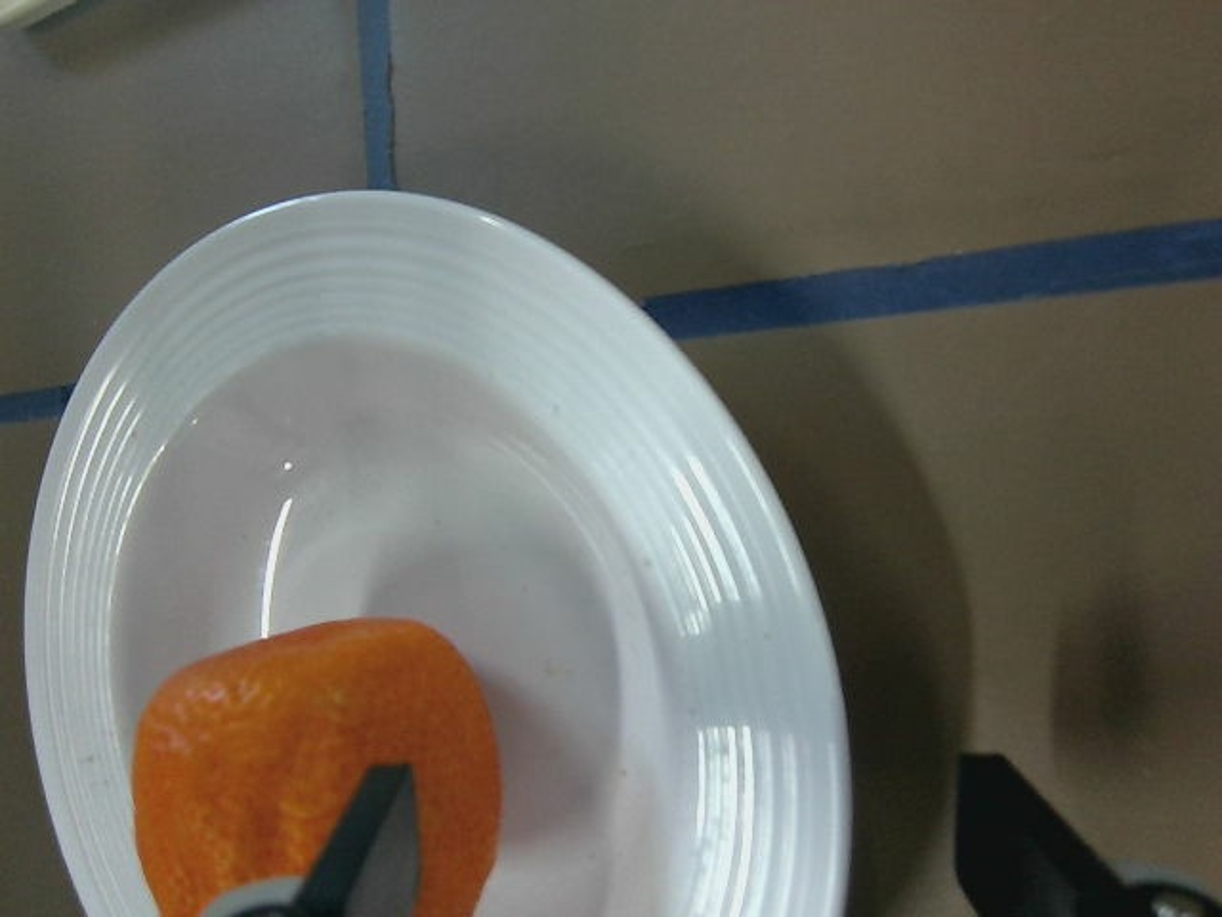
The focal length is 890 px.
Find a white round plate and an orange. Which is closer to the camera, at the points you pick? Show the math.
White round plate: pixel (371, 405), depth ~ 20.6 cm
Orange: pixel (256, 740), depth ~ 16.1 cm
Comparison: 16.1 < 20.6
Closer to the camera: orange
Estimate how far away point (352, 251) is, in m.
0.19
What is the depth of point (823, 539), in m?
0.18
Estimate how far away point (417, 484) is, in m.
0.21
